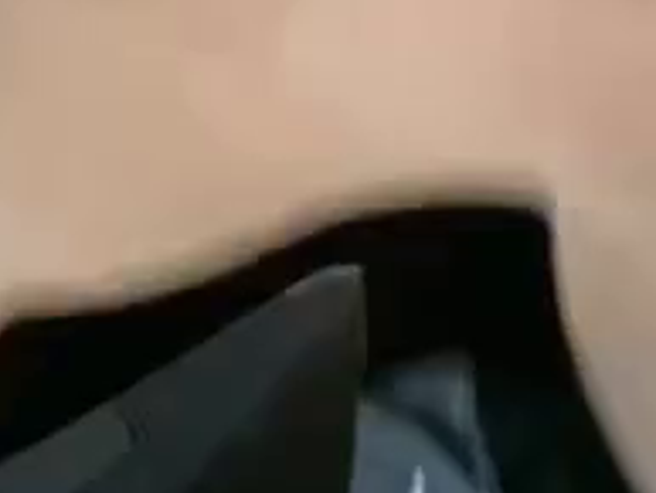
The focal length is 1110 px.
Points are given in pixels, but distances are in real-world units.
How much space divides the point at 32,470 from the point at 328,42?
0.154 meters

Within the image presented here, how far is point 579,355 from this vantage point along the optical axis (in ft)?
0.586

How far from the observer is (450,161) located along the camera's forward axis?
0.198m

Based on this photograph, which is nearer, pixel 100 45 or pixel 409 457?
pixel 409 457

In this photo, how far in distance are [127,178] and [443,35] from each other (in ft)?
0.212

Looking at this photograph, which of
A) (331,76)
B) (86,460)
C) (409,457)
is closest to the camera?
(86,460)

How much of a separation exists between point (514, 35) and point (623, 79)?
0.023 metres

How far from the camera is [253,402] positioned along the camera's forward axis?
78mm

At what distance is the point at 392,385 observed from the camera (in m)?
0.181

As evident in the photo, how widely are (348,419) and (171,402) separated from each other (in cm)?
2.6

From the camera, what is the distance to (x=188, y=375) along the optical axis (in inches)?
3.29

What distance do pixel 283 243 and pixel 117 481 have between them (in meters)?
0.133

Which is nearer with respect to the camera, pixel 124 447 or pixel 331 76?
pixel 124 447

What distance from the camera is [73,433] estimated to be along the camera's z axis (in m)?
0.076

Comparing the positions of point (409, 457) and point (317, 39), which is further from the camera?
point (317, 39)

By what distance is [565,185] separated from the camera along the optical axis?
0.191 meters

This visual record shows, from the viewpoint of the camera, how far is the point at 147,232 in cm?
20.7

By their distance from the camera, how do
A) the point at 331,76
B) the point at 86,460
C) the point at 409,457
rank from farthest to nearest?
the point at 331,76, the point at 409,457, the point at 86,460

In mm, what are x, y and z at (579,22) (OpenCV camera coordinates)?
(48, -43, 203)

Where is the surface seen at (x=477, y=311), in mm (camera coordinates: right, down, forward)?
(25, 11, 183)

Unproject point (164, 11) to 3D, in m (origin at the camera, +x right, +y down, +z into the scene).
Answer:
(-0.032, -0.048, 0.226)

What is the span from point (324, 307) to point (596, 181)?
10.6cm

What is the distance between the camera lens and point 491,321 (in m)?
0.182
